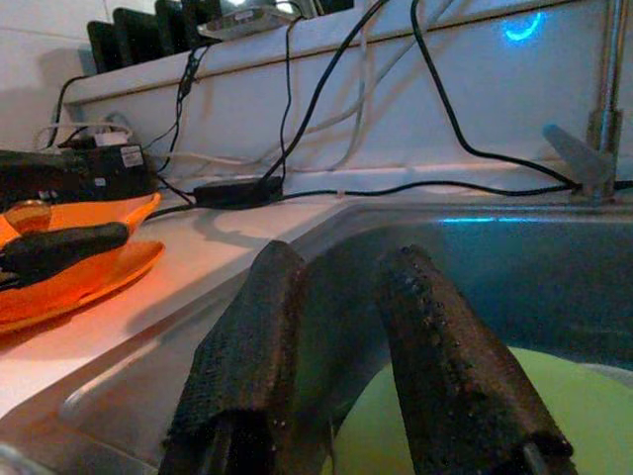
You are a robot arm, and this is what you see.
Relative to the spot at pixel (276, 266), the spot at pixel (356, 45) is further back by 39 cm.
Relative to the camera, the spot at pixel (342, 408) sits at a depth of 37 cm.
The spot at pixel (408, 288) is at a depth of 8 cm.
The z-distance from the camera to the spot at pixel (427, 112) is 48 cm.
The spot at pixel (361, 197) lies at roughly 53 cm from the camera.
